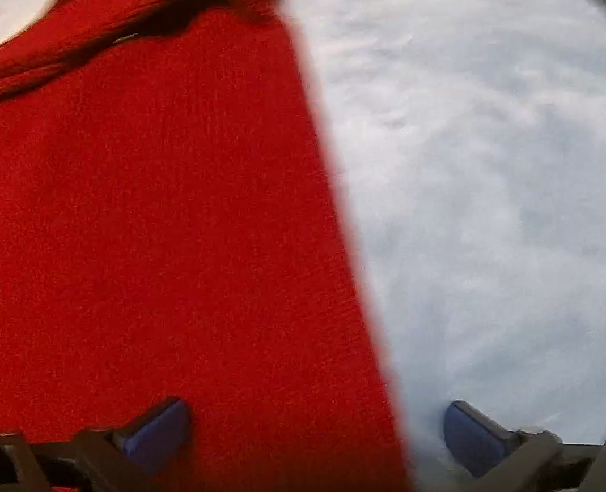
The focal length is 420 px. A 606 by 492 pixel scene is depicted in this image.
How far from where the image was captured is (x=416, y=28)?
266 mm

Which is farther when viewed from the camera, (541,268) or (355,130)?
(355,130)

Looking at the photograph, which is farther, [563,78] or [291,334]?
[563,78]

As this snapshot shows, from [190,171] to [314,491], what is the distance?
0.164m

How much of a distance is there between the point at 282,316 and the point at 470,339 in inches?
2.94

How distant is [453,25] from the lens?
10.43 inches

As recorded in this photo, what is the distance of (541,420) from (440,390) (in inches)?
1.63

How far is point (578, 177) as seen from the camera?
0.597 feet

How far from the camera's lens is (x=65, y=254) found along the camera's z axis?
20.2cm

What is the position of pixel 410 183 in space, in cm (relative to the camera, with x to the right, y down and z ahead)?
(5.0, -3.0, 19.5)

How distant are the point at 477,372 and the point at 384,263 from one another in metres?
0.059

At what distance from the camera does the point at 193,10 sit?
0.295 meters

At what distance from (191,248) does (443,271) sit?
11.2 centimetres

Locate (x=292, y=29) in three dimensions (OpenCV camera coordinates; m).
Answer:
(-0.008, -0.158, 0.280)

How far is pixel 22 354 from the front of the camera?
0.580ft

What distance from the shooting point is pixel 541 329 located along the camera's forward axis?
14.7 centimetres

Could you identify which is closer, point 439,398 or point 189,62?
point 439,398

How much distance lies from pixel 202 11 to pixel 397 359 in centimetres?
29.3

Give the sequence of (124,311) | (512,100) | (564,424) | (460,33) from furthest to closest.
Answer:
(460,33) > (512,100) > (124,311) > (564,424)

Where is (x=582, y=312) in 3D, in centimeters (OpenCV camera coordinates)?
(11.5, 2.4, 14.7)

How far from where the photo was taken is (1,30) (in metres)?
0.541

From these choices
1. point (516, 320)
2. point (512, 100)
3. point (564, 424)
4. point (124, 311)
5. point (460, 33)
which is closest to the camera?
point (564, 424)

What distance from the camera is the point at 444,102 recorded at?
22.1 cm
